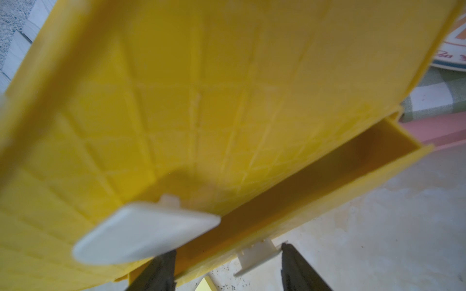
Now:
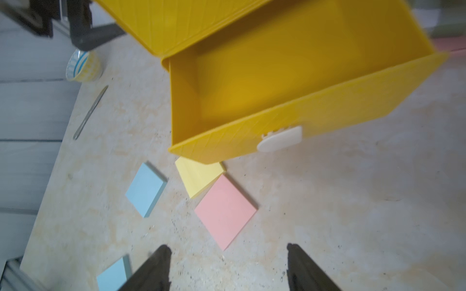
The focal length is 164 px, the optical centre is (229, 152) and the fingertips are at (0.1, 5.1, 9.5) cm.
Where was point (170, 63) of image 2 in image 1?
[130, 274]
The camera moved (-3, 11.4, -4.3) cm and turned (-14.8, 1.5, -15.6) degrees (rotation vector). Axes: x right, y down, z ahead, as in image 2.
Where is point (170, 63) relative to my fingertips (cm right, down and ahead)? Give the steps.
In image 1: (130, 274)
Lens distortion: small, but non-square pixels can throw off triangulation
Depth ~ 17.5 cm
Right of the camera ~ -6.3 cm
Down from the camera ~ -8.9 cm
From the fingertips = (right, down, depth) - fingertips = (-6.3, -8.9, 17.5) - (0.1, 5.1, 9.5) = (-6.4, -14.0, 8.0) cm
Would closing now pinch that exact spot? no
